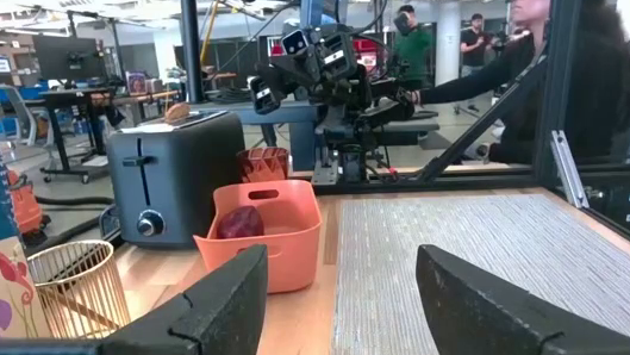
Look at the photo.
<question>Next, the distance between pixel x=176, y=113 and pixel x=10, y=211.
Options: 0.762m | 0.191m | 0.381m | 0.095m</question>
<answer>0.381m</answer>
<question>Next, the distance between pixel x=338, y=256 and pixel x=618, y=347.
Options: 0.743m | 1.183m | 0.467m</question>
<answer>0.467m</answer>
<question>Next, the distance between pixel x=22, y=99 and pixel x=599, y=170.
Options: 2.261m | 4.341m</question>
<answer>4.341m</answer>
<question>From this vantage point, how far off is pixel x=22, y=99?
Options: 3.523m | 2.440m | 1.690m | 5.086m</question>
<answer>3.523m</answer>
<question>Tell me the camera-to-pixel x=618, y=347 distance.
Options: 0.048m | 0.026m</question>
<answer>0.048m</answer>
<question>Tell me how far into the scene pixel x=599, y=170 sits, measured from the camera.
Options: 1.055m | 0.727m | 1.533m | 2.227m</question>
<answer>0.727m</answer>
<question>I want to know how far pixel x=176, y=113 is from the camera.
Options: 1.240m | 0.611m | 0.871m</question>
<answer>0.611m</answer>
